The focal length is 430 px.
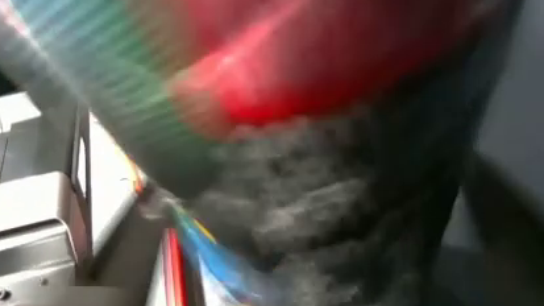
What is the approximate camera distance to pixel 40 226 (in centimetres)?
36.7

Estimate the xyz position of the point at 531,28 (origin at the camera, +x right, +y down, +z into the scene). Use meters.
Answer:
(0.155, -0.074, 0.253)

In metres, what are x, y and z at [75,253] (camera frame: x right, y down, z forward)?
(-0.165, 0.085, 0.367)

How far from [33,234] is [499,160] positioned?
1.160ft

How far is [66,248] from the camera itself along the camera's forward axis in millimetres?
369

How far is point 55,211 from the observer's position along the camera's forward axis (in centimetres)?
36.7

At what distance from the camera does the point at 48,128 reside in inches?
16.84

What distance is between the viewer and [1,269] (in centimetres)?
36.2

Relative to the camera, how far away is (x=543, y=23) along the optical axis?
0.830ft

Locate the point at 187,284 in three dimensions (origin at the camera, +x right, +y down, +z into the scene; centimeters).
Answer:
(-3.8, 5.9, 19.4)

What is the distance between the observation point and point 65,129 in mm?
426

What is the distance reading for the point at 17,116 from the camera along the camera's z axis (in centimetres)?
43.8

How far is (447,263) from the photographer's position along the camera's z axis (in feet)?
0.584
